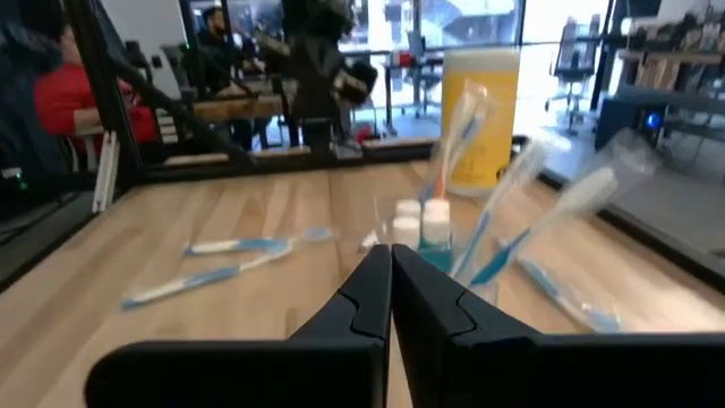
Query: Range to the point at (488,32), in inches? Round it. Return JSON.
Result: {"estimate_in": 172}
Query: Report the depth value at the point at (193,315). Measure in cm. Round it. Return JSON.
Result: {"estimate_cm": 35}
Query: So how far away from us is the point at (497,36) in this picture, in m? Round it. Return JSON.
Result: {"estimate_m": 4.37}
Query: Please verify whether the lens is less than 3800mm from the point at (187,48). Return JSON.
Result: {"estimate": true}
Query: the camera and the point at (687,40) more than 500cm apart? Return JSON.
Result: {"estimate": false}
